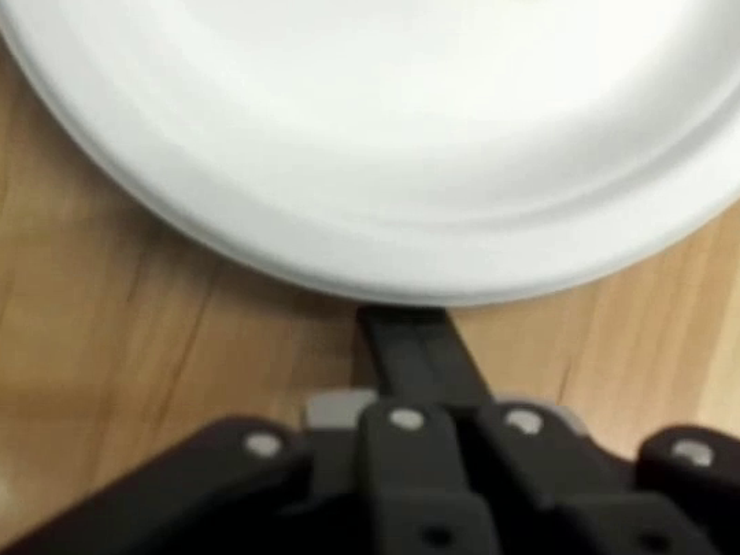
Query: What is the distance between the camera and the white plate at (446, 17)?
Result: Around 17.5 centimetres
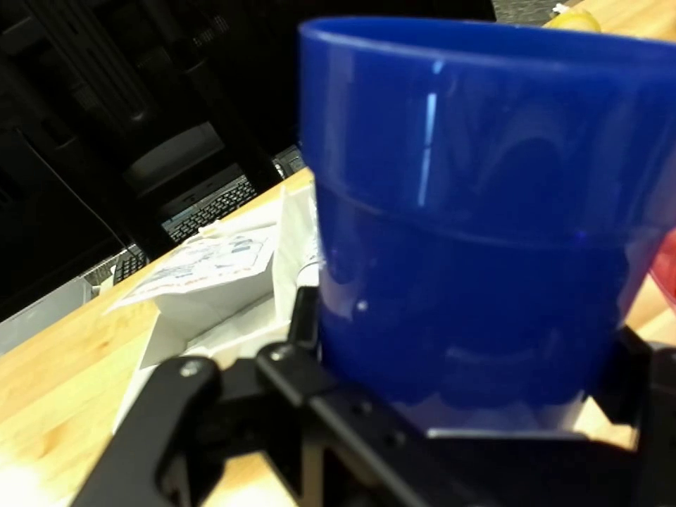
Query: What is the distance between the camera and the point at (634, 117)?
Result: Around 7.2 centimetres
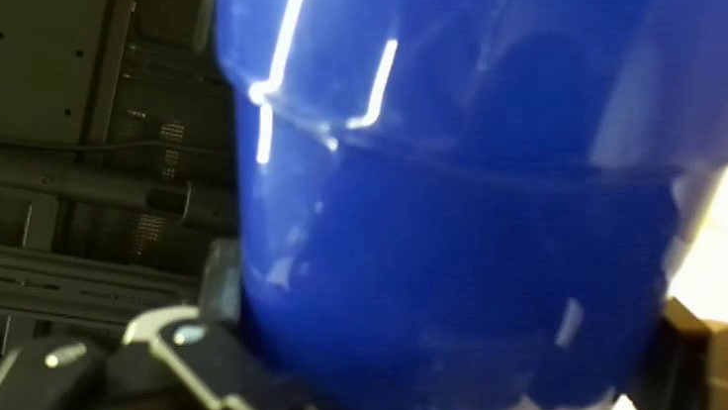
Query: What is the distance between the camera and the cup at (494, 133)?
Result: Around 8.8 centimetres
